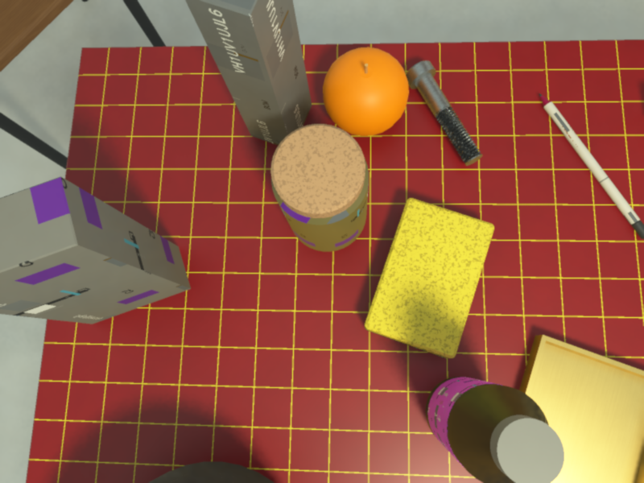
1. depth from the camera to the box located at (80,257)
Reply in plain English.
About 0.277m from the camera.
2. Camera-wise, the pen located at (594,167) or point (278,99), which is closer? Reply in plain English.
Point (278,99) is in front.
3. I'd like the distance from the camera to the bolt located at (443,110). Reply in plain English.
Looks like 0.436m.
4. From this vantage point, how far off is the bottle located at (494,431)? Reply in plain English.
Estimated at 0.255m.
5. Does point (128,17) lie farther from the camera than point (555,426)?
yes
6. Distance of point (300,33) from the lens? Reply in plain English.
Estimated at 1.477m.
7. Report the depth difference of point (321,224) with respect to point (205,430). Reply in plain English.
Just about -0.073m.
